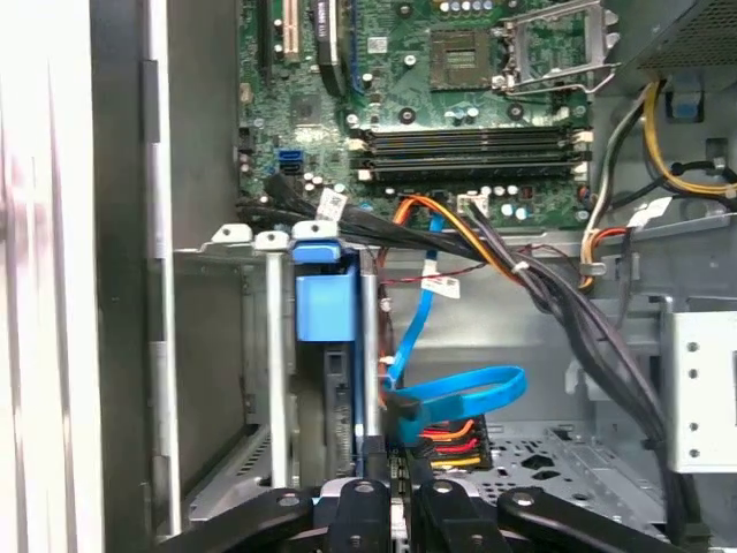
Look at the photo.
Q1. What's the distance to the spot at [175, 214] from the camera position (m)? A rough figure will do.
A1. ~0.21 meters

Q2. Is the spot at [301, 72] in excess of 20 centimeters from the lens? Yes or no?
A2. yes

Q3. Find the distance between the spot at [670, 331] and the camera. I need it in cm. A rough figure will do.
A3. ~17 centimeters

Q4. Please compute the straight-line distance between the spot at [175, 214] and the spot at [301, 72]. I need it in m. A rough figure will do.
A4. ~0.17 meters

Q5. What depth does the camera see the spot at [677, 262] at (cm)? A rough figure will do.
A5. ~22 centimeters

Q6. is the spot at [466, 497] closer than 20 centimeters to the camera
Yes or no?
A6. yes

